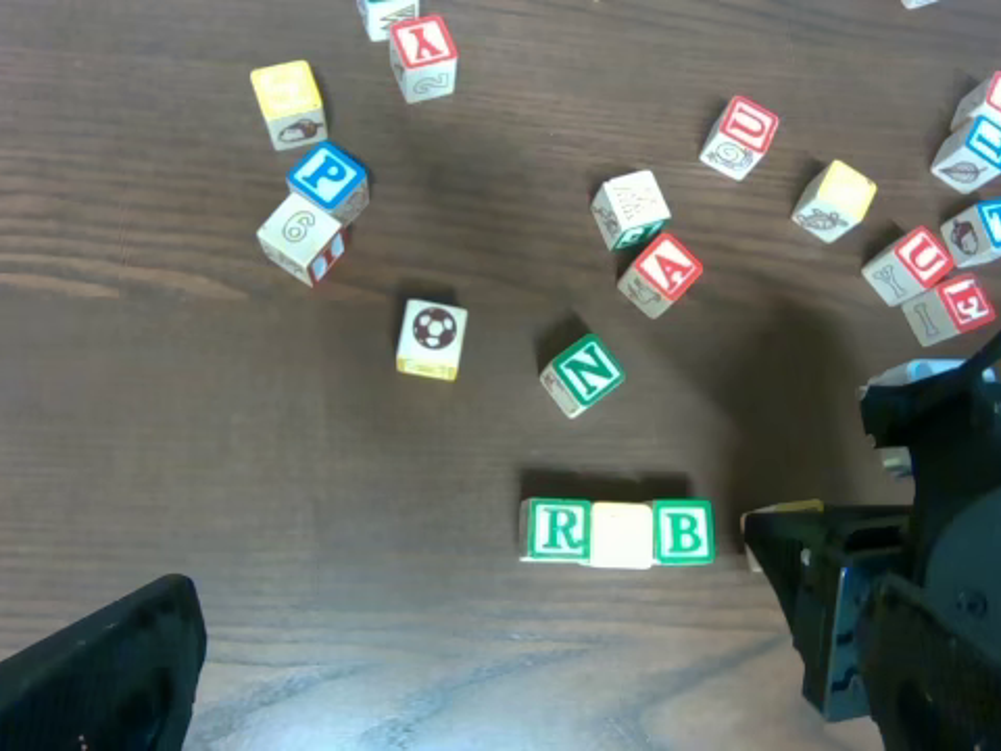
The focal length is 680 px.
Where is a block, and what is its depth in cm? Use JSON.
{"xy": [284, 82], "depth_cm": 34.7}
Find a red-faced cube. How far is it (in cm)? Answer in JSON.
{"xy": [666, 270], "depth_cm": 35.7}
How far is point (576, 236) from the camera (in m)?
0.387
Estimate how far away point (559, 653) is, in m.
0.331
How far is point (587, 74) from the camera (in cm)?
41.6
